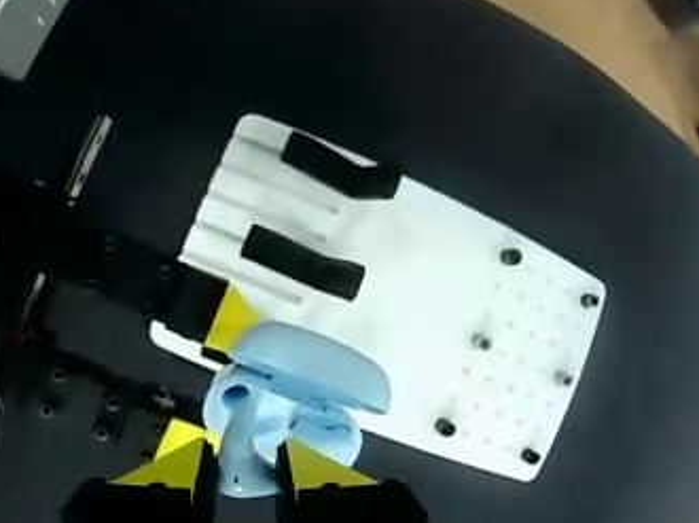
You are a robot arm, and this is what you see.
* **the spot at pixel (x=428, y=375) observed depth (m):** 0.283
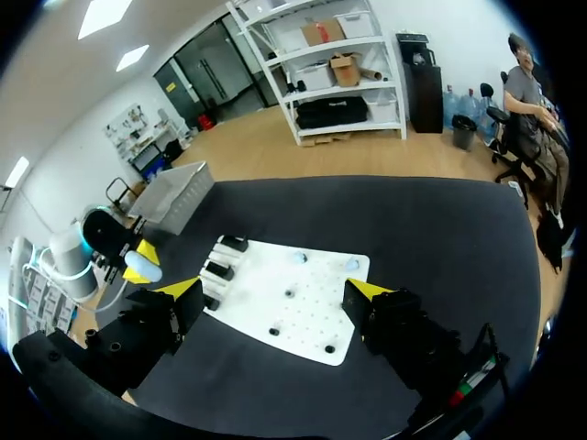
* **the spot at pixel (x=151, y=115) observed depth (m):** 3.329
